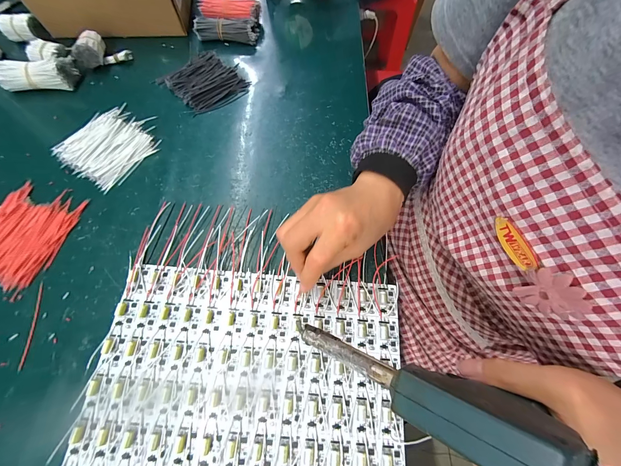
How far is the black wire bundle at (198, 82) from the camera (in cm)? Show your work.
Edges: (157, 81), (250, 84)
Actual size ≈ 14.3 cm
Apparent size = √((250 - 157)² + (84 - 81)²) = 93 px
Focal length ≈ 260 px
Depth = focal length · actual size / apparent size = 260 · 14.3 / 93 = 40.0 cm
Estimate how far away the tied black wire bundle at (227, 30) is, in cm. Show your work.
Edges: (193, 28), (261, 32)
Actual size ≈ 11.2 cm
Apparent size = √((261 - 193)² + (32 - 28)²) = 68 px
Depth = focal length · actual size / apparent size = 260 · 11.2 / 68 = 42.8 cm
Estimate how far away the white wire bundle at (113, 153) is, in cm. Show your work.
Edges: (78, 176), (155, 116)
Actual size ≈ 13.0 cm
Apparent size = √((155 - 78)² + (176 - 116)²) = 98 px
Depth = focal length · actual size / apparent size = 260 · 13.0 / 98 = 34.5 cm
